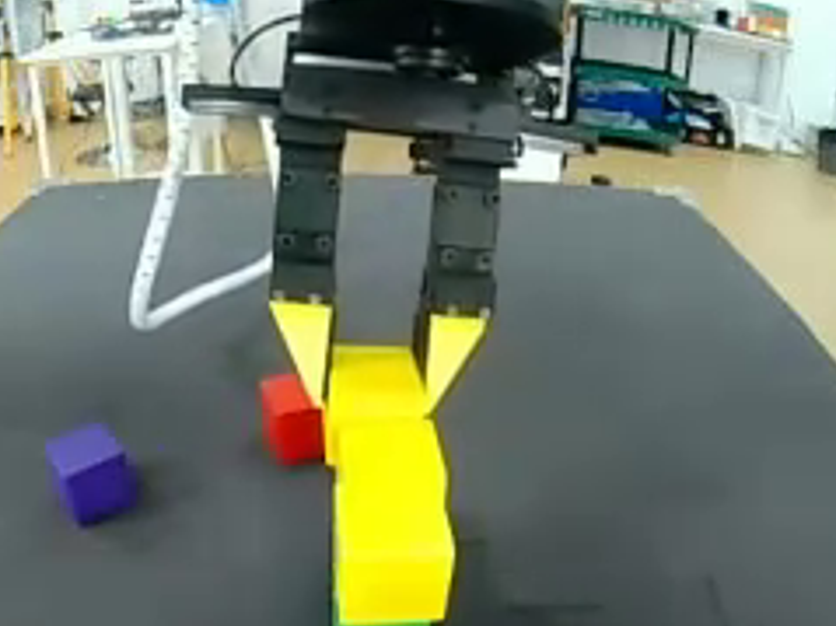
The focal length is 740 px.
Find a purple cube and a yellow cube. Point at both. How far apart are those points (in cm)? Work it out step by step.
Purple cube: pixel (89, 466), depth: about 31.0 cm
Yellow cube: pixel (376, 382), depth: about 25.1 cm
Difference in the image plane: about 12.5 cm
Depth difference = 31.0 - 25.1 = 5.9 cm
Distance = sqrt(difference in the image plane^2 + depth difference^2) = sqrt(12.5^2 + 5.9^2) = 13.8 cm
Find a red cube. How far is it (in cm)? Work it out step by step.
Location: (292, 417)
Opposite edges: (286, 374), (297, 464)
Apparent size = sqrt((297 - 286)^2 + (464 - 374)^2) = 91 px
Real size: about 4.4 cm
Distance = focal length * real size / apparent size = 740 * 4.4 / 91 = 35.8 cm
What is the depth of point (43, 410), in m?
0.395
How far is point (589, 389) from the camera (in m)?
0.408
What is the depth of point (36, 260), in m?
0.557
